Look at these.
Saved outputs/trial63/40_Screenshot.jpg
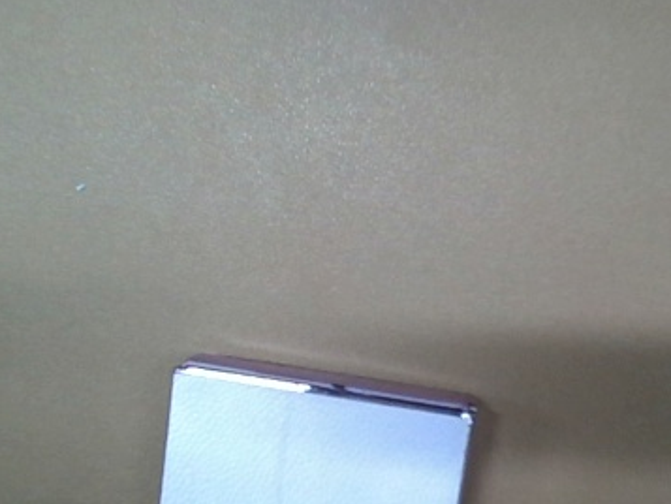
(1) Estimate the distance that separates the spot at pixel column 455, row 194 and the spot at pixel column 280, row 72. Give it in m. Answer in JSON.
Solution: {"value_m": 0.054}
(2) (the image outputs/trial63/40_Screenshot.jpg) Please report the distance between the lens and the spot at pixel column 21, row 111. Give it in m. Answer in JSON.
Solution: {"value_m": 0.209}
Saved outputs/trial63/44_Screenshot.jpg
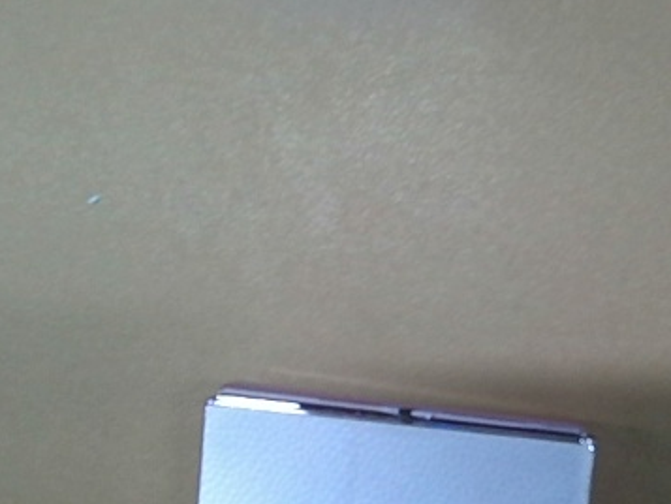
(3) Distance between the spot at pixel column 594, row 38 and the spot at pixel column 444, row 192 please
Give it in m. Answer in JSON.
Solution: {"value_m": 0.042}
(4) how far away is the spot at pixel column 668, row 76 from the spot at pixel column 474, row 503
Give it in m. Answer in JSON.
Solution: {"value_m": 0.090}
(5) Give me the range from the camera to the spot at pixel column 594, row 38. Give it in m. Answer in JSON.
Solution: {"value_m": 0.143}
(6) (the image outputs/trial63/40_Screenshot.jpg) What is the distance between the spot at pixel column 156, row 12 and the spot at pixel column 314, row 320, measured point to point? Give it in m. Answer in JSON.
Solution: {"value_m": 0.089}
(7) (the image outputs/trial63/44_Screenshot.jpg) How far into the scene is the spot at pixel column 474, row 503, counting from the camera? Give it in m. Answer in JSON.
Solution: {"value_m": 0.126}
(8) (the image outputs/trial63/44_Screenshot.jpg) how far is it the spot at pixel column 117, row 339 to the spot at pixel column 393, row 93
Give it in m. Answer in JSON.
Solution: {"value_m": 0.080}
